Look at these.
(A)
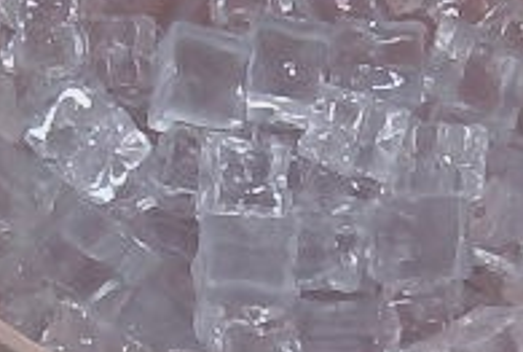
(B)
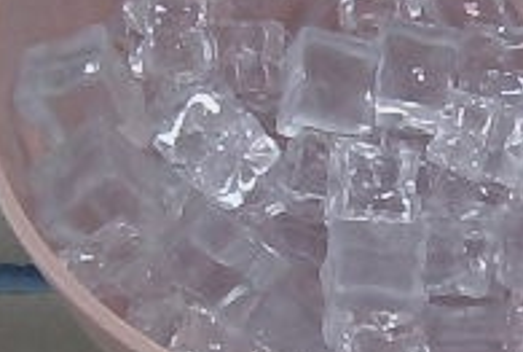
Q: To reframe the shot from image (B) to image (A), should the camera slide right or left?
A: right
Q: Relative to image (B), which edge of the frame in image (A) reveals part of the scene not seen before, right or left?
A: right
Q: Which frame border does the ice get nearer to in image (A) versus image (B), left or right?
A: left
